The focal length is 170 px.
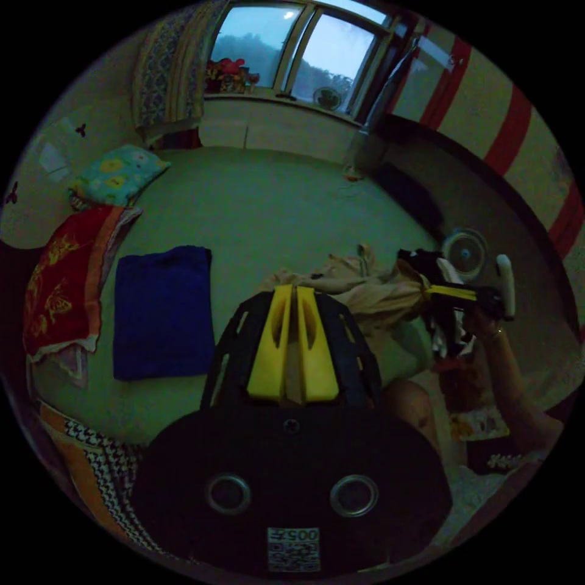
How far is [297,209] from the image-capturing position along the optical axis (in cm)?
72.4

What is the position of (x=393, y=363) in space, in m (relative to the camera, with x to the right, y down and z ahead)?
(0.322, 0.212, 0.485)

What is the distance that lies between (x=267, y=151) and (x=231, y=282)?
136.7 cm

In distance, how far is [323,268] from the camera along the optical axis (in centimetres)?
57.4

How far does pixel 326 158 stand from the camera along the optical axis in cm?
132.8

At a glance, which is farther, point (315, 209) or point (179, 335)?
point (315, 209)

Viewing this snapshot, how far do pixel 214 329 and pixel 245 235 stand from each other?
13.57 inches

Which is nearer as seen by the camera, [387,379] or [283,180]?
[387,379]

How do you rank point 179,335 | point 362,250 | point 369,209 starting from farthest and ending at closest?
point 369,209 → point 362,250 → point 179,335

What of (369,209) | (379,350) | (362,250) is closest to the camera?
(379,350)

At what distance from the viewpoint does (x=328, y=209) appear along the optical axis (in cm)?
79.6

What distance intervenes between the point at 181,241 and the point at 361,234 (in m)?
0.765

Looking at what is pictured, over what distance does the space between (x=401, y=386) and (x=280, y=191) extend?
3.234 ft

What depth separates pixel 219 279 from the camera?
460 millimetres

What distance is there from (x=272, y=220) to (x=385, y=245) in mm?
563

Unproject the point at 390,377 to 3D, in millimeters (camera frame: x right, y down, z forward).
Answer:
(305, 252, 466)

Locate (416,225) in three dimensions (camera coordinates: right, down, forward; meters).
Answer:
(0.961, -0.584, 1.094)

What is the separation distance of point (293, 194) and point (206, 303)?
70.9 centimetres

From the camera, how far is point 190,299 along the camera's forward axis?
1.285 ft

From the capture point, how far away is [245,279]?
1.579ft

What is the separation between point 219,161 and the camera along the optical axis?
862 mm

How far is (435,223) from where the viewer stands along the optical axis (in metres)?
1.069

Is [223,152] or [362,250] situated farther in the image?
[223,152]
